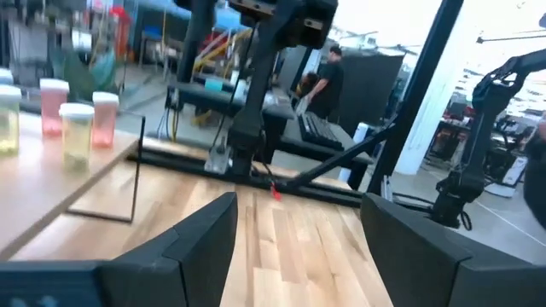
the white cap near x=103, y=97 lateral side relative to the gripper = left
remaining stroke from fingertips to the white cap near x=103, y=97 = 230 mm
